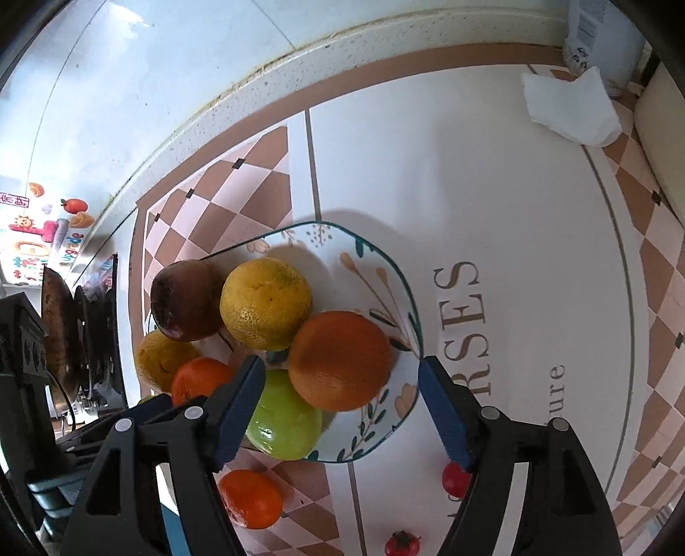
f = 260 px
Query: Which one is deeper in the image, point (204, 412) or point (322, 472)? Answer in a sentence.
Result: Point (322, 472) is the farther one.
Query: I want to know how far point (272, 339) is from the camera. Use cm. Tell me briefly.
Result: Roughly 14.6 cm from the viewpoint.
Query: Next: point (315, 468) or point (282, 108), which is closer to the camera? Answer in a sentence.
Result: Pretty sure it's point (315, 468).
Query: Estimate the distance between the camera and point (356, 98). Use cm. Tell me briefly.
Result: About 19.1 cm.
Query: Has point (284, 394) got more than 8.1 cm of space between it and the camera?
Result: yes
